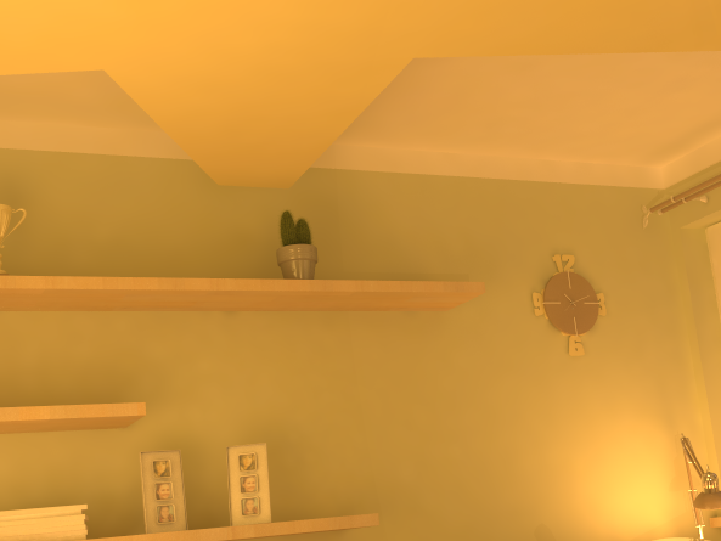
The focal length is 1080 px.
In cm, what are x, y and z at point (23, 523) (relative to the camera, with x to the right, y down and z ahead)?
(-99, 74, 316)

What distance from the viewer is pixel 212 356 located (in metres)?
3.78

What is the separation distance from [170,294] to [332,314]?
71cm

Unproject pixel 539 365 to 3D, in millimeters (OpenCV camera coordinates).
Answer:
(722, 383, 4330)

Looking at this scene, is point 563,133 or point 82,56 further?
point 563,133

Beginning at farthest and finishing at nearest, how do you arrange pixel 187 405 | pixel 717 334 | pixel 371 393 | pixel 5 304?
pixel 717 334 → pixel 371 393 → pixel 187 405 → pixel 5 304

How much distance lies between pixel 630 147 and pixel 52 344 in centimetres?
250

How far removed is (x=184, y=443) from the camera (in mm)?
3659

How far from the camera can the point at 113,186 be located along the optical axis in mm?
3799

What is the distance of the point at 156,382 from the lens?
12.1ft

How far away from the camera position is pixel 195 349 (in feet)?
12.3

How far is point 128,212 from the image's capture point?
3.80m

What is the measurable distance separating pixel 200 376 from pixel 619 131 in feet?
6.43

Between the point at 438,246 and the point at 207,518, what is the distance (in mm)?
1410

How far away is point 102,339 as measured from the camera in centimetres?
364

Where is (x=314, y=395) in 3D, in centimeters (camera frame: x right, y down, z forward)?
(-17, 45, 390)

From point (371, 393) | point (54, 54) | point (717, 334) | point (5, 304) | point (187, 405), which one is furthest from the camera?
point (717, 334)

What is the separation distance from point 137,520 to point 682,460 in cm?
231

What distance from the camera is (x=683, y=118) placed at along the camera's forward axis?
14.1 ft

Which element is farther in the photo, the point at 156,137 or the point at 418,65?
the point at 156,137

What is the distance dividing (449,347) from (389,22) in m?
1.74

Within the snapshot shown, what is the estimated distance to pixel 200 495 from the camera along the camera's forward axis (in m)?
3.63
